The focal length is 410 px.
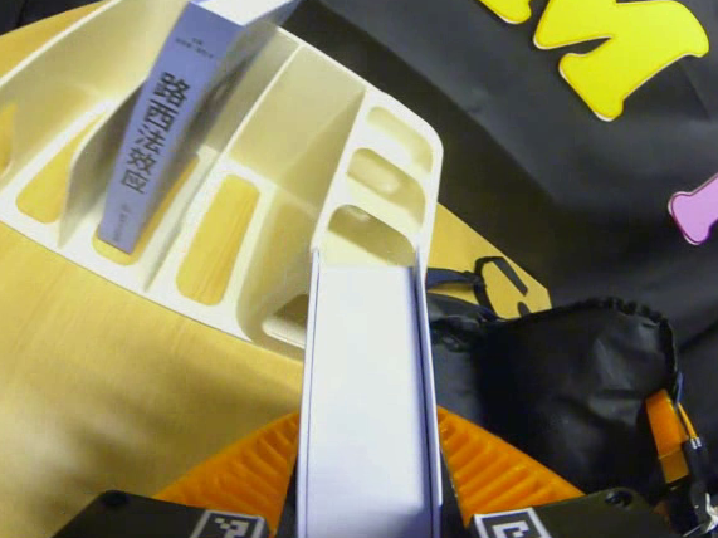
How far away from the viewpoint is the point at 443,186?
2.331 feet

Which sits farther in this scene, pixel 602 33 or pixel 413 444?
pixel 602 33

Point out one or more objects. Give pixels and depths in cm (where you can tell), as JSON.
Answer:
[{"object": "bookshelf", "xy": [216, 167]}, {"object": "white book", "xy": [367, 444], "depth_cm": 10.5}]

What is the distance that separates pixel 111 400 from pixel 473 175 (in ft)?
2.175

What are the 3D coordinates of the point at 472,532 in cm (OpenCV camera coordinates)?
(2.4, 6.6, 6.7)

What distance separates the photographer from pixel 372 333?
0.129 m

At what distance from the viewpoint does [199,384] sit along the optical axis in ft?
1.037

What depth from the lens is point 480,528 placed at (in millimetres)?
64

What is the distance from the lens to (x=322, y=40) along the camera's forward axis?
1.679 feet

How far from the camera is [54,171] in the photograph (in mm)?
297

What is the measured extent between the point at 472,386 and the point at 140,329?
405 millimetres

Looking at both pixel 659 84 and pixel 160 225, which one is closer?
pixel 160 225

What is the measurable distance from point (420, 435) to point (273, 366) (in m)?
0.286

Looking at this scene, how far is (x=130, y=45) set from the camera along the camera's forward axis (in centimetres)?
29.8

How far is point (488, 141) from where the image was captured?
619mm

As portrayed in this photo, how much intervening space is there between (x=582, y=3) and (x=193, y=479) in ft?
2.333

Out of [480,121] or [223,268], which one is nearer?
[223,268]

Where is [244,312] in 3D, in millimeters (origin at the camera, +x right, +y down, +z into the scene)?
(-108, 47, 364)
